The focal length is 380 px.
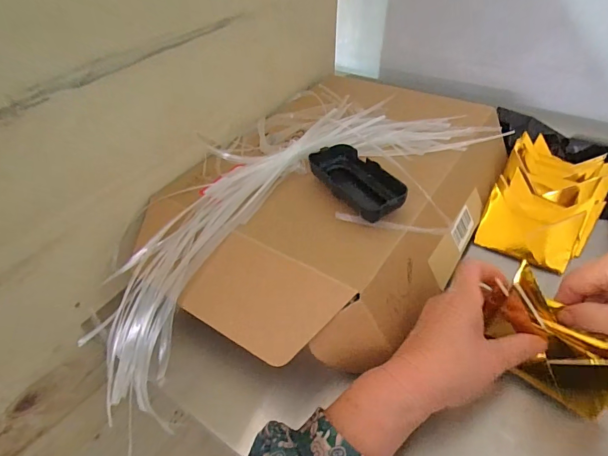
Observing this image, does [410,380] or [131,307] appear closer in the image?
[410,380]

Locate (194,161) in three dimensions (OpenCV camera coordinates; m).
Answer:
(-0.123, -0.075, 0.444)

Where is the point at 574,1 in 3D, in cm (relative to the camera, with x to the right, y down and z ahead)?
(34.4, -28.8, 46.8)

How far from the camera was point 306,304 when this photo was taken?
1.026 feet

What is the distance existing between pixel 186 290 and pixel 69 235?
13.6 centimetres

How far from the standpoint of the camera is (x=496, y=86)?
1.917 feet

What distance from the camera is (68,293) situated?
403 millimetres

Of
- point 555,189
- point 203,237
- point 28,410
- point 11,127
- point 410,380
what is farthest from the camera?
point 555,189

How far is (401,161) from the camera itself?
424 mm

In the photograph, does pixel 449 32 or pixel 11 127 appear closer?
pixel 11 127

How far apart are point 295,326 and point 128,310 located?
0.562 feet

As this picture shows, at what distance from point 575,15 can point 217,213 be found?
0.515 meters

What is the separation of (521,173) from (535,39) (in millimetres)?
214

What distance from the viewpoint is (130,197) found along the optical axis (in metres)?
0.414

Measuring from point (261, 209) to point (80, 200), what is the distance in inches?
6.80

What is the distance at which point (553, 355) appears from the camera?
30.0 cm

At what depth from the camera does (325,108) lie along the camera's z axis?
487mm

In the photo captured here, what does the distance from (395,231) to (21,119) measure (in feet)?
1.007

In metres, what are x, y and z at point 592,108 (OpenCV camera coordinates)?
(0.409, -0.169, 0.519)

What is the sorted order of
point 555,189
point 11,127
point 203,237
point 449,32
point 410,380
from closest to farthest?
1. point 410,380
2. point 11,127
3. point 203,237
4. point 555,189
5. point 449,32

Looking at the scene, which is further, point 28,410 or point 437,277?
point 28,410

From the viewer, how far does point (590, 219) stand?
408 millimetres

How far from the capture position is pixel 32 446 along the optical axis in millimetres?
428
